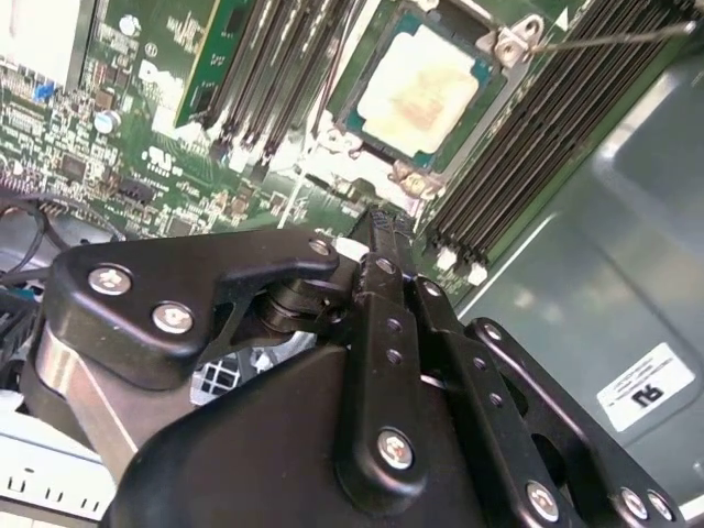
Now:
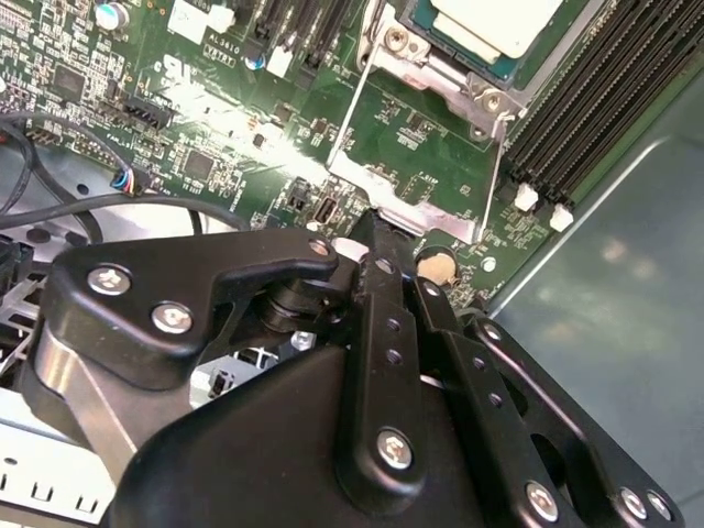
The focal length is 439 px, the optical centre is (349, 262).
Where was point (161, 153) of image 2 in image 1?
[148, 219]
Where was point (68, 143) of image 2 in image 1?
[73, 211]
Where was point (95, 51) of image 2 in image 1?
[94, 144]
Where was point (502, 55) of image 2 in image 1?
[419, 151]
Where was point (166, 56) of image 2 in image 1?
[151, 148]
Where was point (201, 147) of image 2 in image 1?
[181, 215]
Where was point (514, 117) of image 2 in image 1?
[434, 195]
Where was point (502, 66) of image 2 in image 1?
[420, 158]
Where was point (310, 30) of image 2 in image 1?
[266, 129]
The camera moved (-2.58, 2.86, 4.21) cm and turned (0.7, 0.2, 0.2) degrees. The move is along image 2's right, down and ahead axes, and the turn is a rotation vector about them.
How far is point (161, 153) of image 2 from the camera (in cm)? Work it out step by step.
Same point in image 1: (148, 219)
Lens distortion: small
With the camera's turn undone = (148, 219) rotated by (-0.7, -0.2, -0.2) degrees = (146, 225)
Parallax in y = 225 − 153 = 72 px
Pixels from centre = 225 − 262 = -37 px
Depth = (focal length × move down − pixels from centre × move ahead) / parallax = (439 × 2.86 − (-37) × 4.21) / 72 = (1255.54 − (-155.77)) / 72 = 1411.31 / 72 = 19.6 cm
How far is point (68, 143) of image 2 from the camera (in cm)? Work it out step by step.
Same point in image 1: (73, 211)
Lens distortion: small
With the camera's turn undone = (73, 211) rotated by (-0.7, -0.2, -0.2) degrees = (71, 217)
Parallax in y = 217 − 143 = 74 px
Pixels from centre = 217 − 262 = -45 px
Depth = (focal length × move down − pixels from centre × move ahead) / parallax = (439 × 2.86 − (-45) × 4.21) / 74 = (1255.54 − (-189.45)) / 74 = 1444.99 / 74 = 19.5 cm
